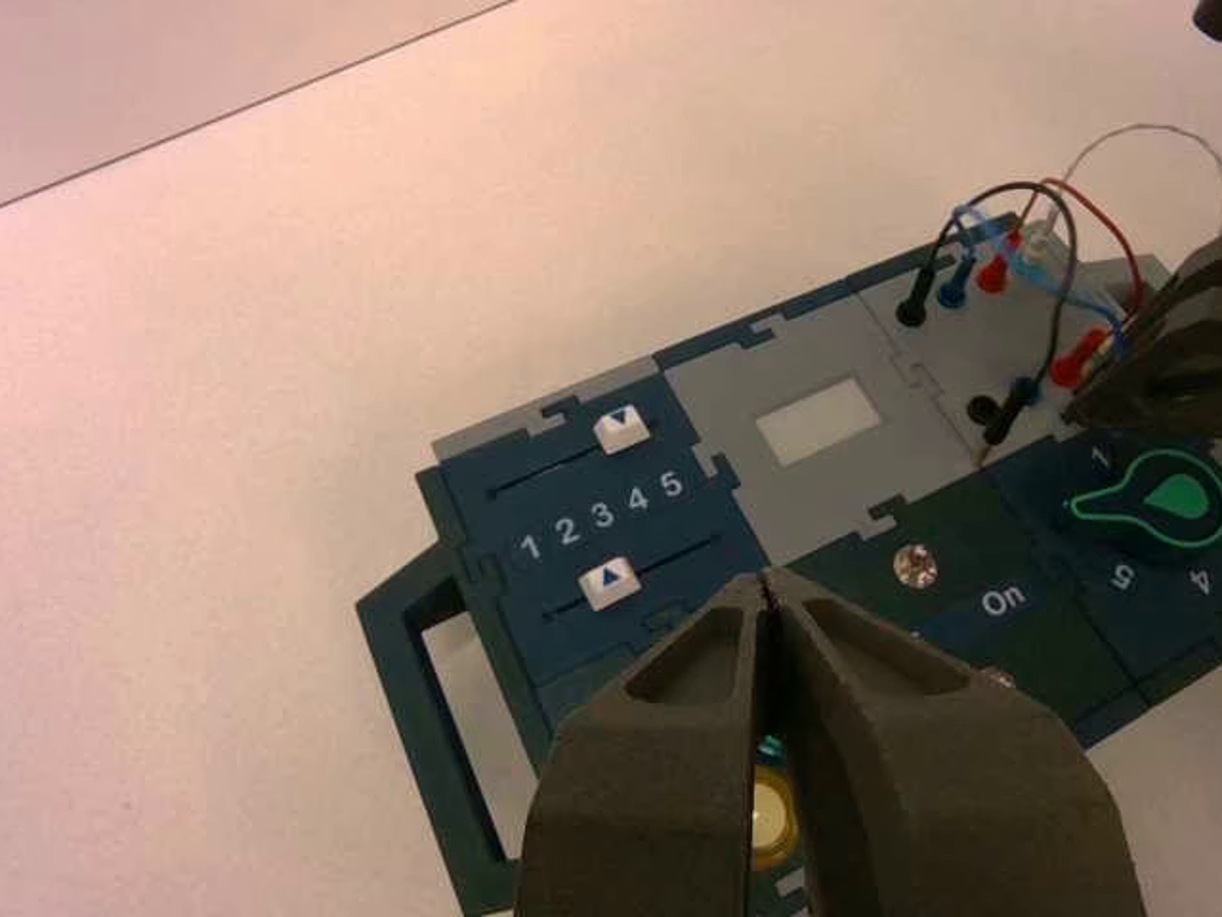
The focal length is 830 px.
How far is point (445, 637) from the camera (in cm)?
38.1
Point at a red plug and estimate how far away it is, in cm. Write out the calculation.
Position in the image: (1066, 371)
Edge pixels: (1059, 385), (1092, 329)
Span in the image = sqrt((1092 - 1059)^2 + (385 - 329)^2) = 65 px
Actual span: about 2.8 cm
Distance from the camera = focal length * actual span / span in the image = 830 * 2.8 / 65 = 35.8 cm
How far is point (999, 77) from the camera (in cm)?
57.9
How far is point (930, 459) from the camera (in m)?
0.345
